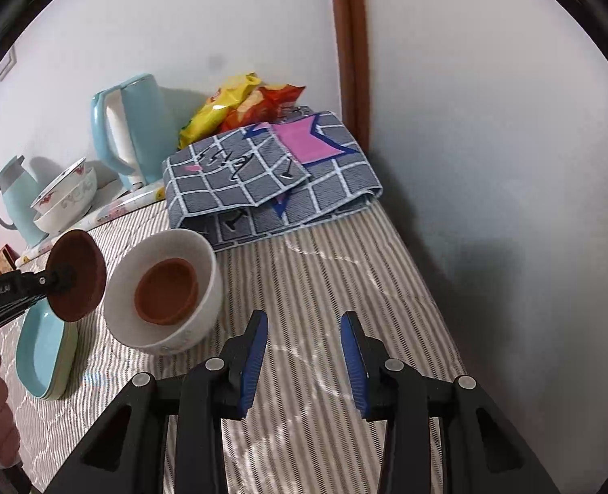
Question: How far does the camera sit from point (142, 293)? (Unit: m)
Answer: 0.204

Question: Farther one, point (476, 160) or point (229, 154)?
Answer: point (229, 154)

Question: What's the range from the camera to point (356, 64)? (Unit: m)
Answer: 0.402

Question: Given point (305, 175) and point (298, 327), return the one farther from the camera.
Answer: point (305, 175)

